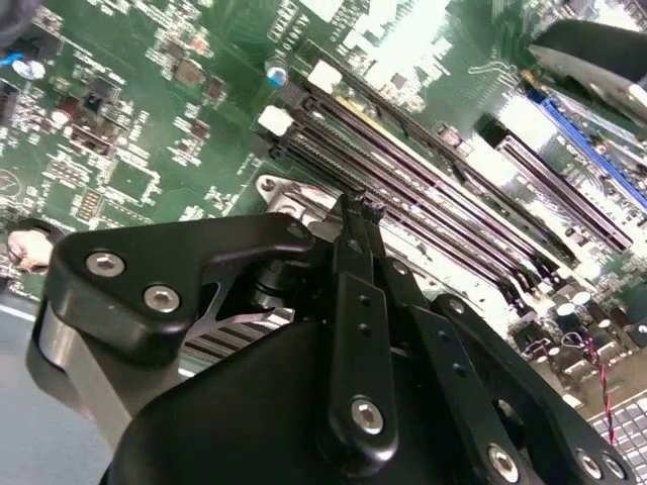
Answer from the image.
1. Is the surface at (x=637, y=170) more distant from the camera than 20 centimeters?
no
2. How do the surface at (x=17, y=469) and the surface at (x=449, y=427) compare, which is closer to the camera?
surface at (x=449, y=427)
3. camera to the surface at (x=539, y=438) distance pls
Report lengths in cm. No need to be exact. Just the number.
9
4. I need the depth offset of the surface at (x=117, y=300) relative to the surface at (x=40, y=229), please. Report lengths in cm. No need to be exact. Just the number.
-9
